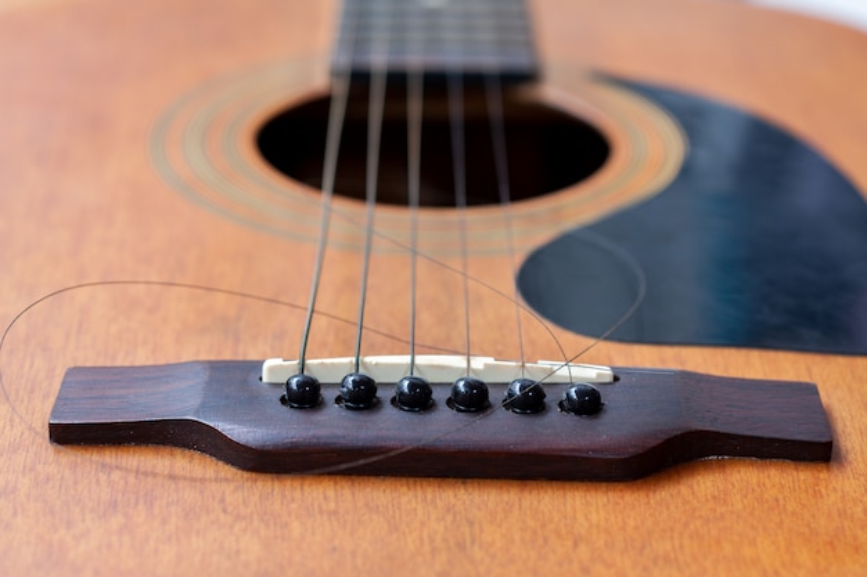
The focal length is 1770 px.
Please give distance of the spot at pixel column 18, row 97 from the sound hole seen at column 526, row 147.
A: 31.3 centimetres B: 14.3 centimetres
B
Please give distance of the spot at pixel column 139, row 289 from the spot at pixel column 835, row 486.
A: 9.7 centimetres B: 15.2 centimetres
B
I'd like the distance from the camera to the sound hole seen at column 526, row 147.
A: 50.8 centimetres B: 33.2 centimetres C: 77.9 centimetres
A
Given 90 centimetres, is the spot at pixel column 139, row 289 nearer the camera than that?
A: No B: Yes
B
